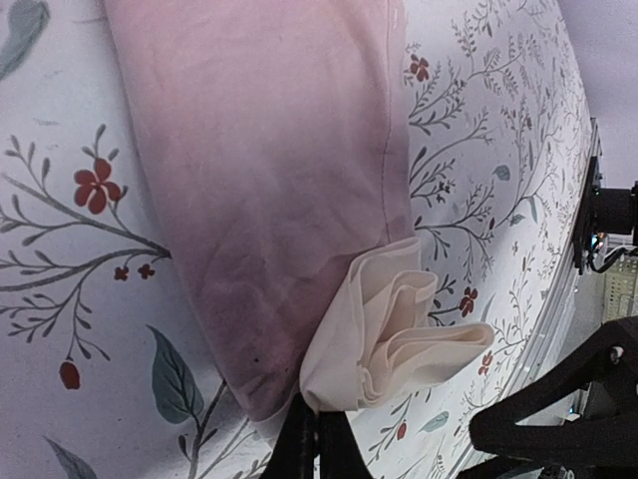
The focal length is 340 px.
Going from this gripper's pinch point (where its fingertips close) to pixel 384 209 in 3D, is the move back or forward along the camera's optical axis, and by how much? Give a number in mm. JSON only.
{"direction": "forward", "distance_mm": 23}

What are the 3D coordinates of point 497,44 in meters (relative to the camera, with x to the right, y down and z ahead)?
(0.125, -0.131, 0.186)

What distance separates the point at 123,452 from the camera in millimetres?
76

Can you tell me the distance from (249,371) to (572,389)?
11.8 centimetres

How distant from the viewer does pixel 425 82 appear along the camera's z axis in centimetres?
13.8

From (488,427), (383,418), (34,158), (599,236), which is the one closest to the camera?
(34,158)

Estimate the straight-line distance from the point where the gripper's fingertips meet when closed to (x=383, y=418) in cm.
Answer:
6.4

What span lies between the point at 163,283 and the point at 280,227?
0.117ft

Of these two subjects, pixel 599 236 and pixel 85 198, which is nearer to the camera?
pixel 85 198

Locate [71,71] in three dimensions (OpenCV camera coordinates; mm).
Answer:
(-61, -41, 63)

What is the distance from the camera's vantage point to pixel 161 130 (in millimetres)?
73

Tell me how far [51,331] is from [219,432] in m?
0.06

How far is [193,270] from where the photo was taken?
0.272 ft

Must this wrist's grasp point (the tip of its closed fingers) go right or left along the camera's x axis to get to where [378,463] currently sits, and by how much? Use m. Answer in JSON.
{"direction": "right", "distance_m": 0.031}

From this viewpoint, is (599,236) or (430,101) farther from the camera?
(599,236)

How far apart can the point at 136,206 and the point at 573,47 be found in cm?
59.9

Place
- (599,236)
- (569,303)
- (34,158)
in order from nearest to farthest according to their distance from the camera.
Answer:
(34,158) < (569,303) < (599,236)

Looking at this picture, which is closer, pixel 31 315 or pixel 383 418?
pixel 31 315

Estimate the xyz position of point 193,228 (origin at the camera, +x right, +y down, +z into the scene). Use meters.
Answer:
(-0.030, -0.002, 0.081)

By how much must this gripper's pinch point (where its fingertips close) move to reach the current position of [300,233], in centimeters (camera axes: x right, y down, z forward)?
(-0.5, -5.2, 0.5)

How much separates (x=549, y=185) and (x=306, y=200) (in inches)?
10.34

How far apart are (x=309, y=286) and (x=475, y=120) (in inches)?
5.31

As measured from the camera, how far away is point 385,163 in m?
0.12

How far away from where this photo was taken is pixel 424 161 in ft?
0.46

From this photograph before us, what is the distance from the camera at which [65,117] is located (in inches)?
2.53

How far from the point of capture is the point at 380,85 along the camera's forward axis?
11.1cm

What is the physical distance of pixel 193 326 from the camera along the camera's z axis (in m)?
0.09
